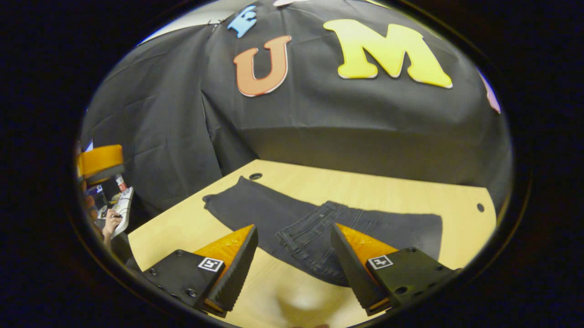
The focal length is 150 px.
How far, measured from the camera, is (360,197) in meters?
0.441

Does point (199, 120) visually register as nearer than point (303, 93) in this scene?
No

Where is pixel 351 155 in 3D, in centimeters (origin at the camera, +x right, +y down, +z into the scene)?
(21.4, -5.1, 50.3)

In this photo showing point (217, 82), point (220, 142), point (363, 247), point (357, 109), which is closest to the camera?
point (363, 247)

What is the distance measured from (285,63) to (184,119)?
60.6 cm

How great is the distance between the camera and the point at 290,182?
0.575 meters

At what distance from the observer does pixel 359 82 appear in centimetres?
35.4

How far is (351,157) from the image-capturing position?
50.7cm

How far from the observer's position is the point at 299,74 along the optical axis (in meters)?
0.448

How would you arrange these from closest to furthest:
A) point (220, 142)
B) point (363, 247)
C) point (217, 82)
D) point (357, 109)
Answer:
point (363, 247), point (357, 109), point (217, 82), point (220, 142)

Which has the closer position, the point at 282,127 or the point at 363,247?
the point at 363,247

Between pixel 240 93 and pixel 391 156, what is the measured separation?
0.696 meters

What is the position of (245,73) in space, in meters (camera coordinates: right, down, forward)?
(-0.216, -0.490, 0.523)

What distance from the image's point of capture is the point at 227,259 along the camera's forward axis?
7.2cm

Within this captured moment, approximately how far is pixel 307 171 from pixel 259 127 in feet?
0.984

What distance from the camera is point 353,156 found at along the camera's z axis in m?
0.504

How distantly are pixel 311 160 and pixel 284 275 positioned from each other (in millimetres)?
494

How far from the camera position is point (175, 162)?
66.5 centimetres

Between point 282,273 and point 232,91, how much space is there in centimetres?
79.3

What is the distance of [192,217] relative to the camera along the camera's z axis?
1.280 feet

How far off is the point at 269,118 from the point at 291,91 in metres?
0.158

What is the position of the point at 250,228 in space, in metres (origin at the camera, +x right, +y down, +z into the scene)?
(-0.042, 0.069, 0.132)

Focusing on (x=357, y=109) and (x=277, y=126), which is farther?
(x=277, y=126)
